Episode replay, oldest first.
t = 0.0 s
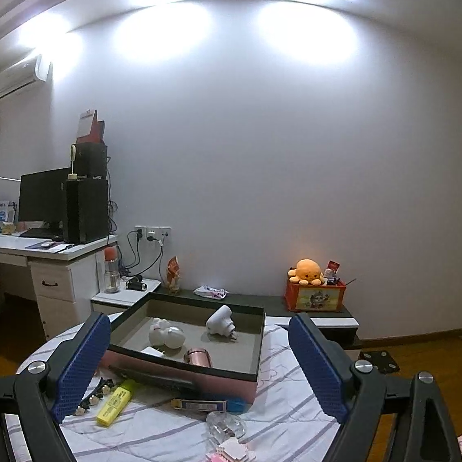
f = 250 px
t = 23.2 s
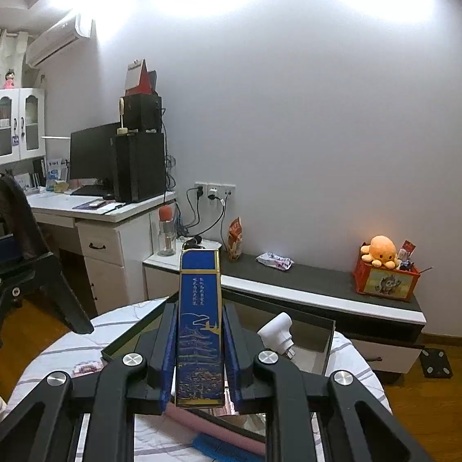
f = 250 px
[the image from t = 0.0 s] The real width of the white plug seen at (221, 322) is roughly 5.6 centimetres.
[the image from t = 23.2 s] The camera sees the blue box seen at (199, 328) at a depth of 9.9 centimetres.
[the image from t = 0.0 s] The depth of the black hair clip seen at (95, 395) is 30.6 centimetres.
